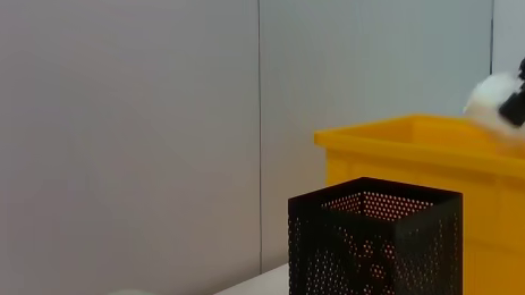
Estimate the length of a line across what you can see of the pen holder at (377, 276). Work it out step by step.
Physical size ≈ 9.6 cm
Edges: (289, 269), (462, 269)
Size in pixels = 462 - 289 = 173 px
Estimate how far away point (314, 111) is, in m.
0.630
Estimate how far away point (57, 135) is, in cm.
43.6
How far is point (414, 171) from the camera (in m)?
0.486
